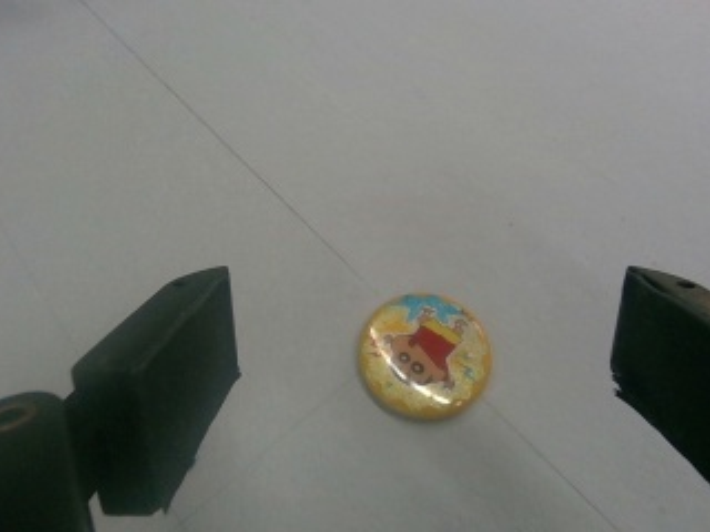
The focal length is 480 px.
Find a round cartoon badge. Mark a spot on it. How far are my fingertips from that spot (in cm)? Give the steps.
Where the fingertips would meet: pixel (419, 293), depth ≈ 11.2 cm
Round cartoon badge: pixel (424, 357), depth ≈ 15.9 cm
Ahead = object depth - fingertip depth = 15.9 - 11.2 = 4.7 cm
Right of the fingertips ≈ 0.6 cm
Down from the fingertips ≈ 2.4 cm
Total distance = √(ahead² + right² + down²) = √(4.7² + 0.6² + 2.4²) = 5.3 cm
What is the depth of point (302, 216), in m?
0.20
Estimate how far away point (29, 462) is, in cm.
5.3
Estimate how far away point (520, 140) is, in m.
0.22
